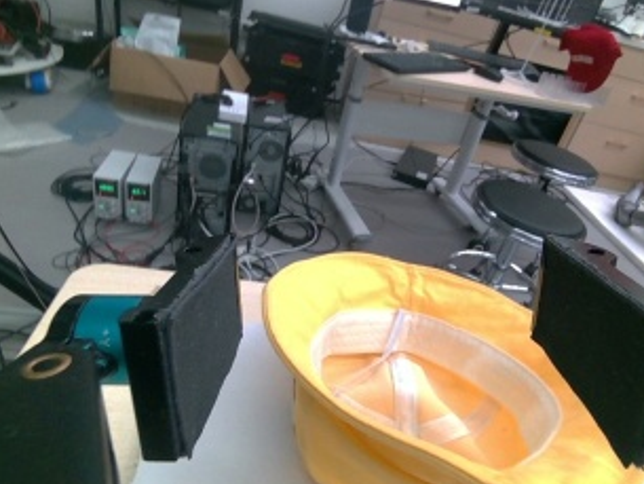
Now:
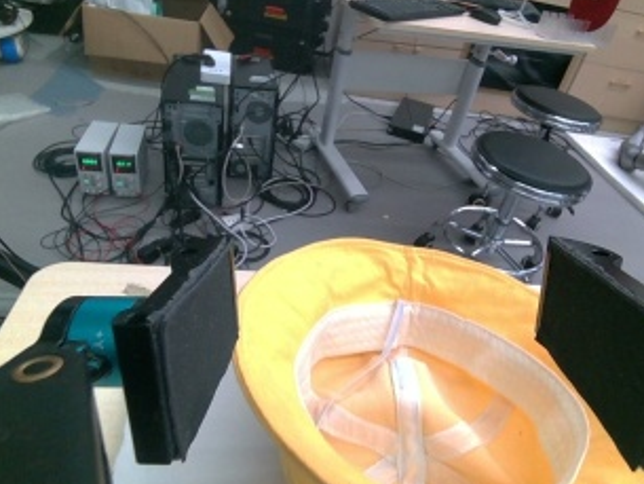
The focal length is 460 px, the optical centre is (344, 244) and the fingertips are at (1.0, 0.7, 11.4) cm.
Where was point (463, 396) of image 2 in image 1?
[454, 396]
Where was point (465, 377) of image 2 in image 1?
[457, 380]
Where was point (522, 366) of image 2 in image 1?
[508, 369]
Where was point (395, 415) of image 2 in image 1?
[394, 404]
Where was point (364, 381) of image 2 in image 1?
[366, 376]
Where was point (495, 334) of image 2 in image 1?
[484, 342]
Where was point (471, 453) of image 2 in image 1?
[459, 440]
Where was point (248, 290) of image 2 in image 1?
[269, 286]
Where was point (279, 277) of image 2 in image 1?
[298, 278]
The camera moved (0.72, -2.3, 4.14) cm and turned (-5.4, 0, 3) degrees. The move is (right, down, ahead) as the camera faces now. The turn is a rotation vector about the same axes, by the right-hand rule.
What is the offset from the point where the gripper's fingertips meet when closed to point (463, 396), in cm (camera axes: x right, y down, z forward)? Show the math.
In image 1: (454, 396)
Lens distortion: small
With the camera's turn undone = (454, 396) rotated by (5.4, 0, -3) degrees = (458, 344)
Parallax in y = 344 − 396 = -52 px
Pixels from centre = 344 − 244 = 100 px
Depth = (focal length × move down − pixels from centre × move ahead) ÷ parallax = (460 × (-2.3) − 100 × 4.14) ÷ (-52) = (-1058 − 414) ÷ (-52) = -1472 ÷ (-52) = 28.3 cm
Right of the camera = (x − centre x) × depth ÷ focal length = (463 − 344) × 28.3 ÷ 460 = 7.3 cm
Down from the camera = (y − centre y) × depth ÷ focal length = (396 − 244) × 28.3 ÷ 460 = 9.4 cm
Offset = (right, down, depth) − fingertips = (7.3, 9.4, 28.3) − (1.0, 0.7, 11.4) = (6.3, 8.7, 16.9) cm
Between the fingers? no
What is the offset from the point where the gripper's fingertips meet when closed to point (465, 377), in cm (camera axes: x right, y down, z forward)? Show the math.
In image 1: (457, 380)
Lens distortion: small
With the camera's turn undone = (457, 380) rotated by (5.4, 0, -3) degrees = (460, 328)
Parallax in y = 328 − 377 = -49 px
Pixels from centre = 328 − 244 = 84 px
Depth = (focal length × move down − pixels from centre × move ahead) ÷ parallax = (460 × (-2.3) − 84 × 4.14) ÷ (-49) = (-1058 − 347.76) ÷ (-49) = -1405.76 ÷ (-49) = 28.7 cm
Right of the camera = (x − centre x) × depth ÷ focal length = (465 − 344) × 28.7 ÷ 460 = 7.5 cm
Down from the camera = (y − centre y) × depth ÷ focal length = (377 − 244) × 28.7 ÷ 460 = 8.3 cm
Offset = (right, down, depth) − fingertips = (7.5, 8.3, 28.7) − (1.0, 0.7, 11.4) = (6.5, 7.6, 17.3) cm
Between the fingers? no
